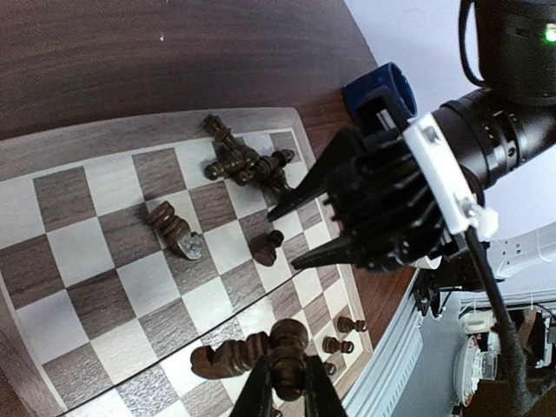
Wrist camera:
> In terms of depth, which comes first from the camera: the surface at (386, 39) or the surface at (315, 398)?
the surface at (315, 398)
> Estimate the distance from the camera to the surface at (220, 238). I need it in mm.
roughly 191 millimeters
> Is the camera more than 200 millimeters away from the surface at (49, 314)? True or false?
false
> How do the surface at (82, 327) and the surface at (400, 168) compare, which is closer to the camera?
the surface at (400, 168)
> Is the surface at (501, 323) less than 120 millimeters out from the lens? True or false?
true
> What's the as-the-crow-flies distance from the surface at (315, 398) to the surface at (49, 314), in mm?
roughly 132 millimeters
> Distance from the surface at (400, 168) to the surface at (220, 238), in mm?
roughly 140 millimeters
